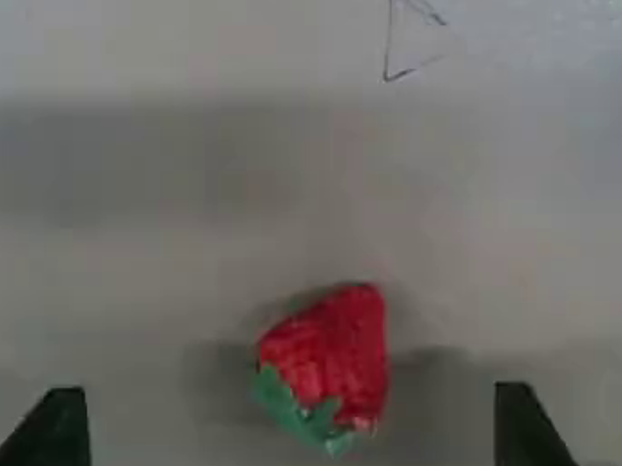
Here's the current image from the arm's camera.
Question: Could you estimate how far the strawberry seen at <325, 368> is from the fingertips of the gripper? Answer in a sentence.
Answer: The strawberry seen at <325, 368> sits 0.9 centimetres from the gripper's fingertips.

